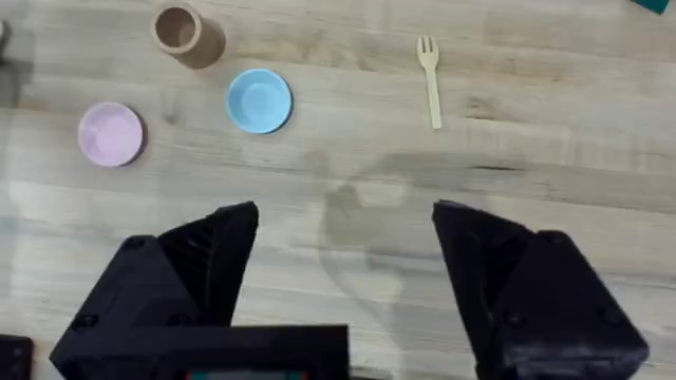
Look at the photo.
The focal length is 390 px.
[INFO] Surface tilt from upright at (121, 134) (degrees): 88°
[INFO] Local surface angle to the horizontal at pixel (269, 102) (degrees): 6°
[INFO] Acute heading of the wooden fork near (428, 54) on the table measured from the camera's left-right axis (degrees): 88°
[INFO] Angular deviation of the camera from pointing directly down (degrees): 3°
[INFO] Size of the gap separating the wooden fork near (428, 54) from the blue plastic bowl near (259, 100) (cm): 16.1 cm
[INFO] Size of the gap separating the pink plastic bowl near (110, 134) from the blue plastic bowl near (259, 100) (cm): 10.6 cm
